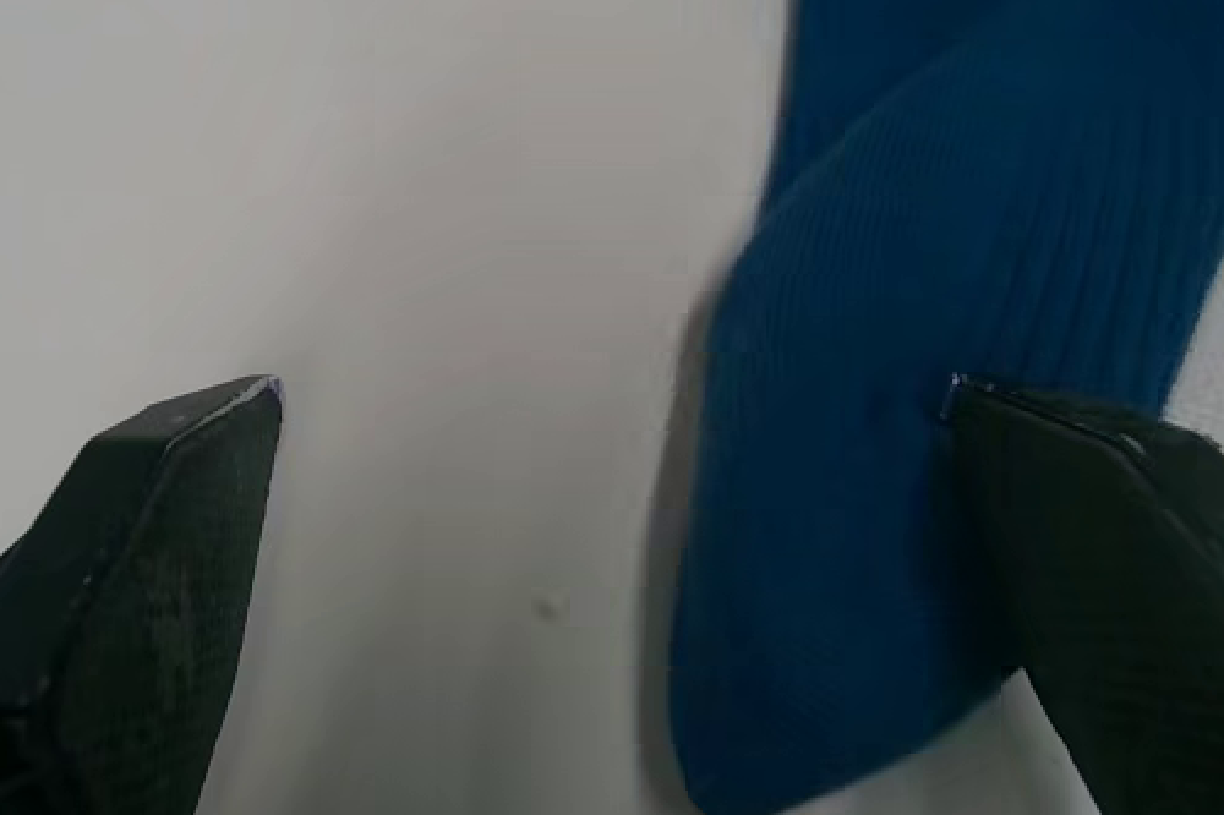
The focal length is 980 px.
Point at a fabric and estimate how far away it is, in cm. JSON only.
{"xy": [1046, 74], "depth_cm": 11.3}
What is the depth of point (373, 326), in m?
0.116
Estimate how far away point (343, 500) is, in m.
0.103
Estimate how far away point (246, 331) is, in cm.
11.5
